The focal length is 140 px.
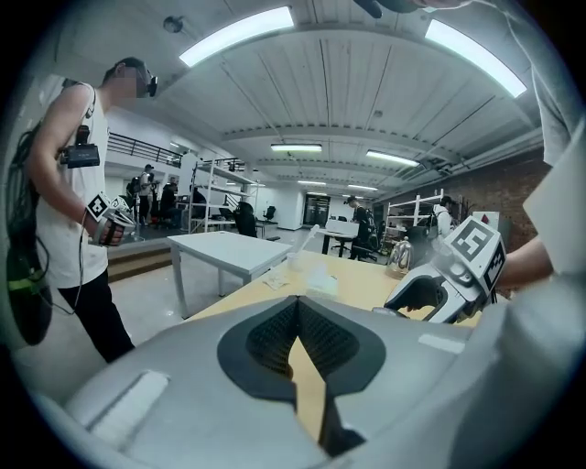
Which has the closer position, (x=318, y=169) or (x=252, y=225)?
(x=252, y=225)

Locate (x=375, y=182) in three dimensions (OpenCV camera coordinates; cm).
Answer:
(294.2, -168.1, 439.2)

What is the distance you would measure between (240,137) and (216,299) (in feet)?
10.374

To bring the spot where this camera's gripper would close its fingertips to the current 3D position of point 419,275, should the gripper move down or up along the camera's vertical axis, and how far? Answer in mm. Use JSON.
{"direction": "down", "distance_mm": 26}

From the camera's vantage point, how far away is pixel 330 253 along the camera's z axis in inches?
149.28

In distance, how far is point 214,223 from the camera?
2710 millimetres

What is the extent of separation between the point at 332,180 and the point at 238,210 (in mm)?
4028

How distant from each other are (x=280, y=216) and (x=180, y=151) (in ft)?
18.851

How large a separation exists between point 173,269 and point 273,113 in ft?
9.115

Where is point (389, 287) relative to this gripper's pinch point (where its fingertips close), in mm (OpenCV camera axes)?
(450, 223, 445)

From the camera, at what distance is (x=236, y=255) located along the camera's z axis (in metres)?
0.742

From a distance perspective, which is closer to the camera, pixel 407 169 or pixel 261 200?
pixel 407 169

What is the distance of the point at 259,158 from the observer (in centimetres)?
432.3

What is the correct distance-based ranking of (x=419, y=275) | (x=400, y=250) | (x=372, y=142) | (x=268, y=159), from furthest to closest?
(x=268, y=159) > (x=372, y=142) > (x=400, y=250) > (x=419, y=275)

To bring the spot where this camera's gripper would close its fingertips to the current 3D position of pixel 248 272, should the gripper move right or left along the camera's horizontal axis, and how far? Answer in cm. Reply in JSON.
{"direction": "left", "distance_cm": 20.9}

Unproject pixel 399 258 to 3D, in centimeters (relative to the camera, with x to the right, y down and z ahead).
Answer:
(58.8, 16.3, 64.9)

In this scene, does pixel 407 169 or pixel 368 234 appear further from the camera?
pixel 407 169

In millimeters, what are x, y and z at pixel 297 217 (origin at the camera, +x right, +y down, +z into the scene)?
(129, -463, 5271)

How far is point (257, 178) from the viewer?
5.228 meters

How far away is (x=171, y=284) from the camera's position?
134.2cm

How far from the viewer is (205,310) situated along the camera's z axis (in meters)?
0.301

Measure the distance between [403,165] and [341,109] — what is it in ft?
8.534

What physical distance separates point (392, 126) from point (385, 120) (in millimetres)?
224

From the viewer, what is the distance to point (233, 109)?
1924 millimetres

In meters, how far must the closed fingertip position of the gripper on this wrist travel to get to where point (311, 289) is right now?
0.283

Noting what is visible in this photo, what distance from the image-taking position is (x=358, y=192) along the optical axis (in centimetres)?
473.8

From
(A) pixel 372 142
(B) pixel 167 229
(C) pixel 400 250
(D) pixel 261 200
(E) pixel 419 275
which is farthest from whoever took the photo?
(D) pixel 261 200
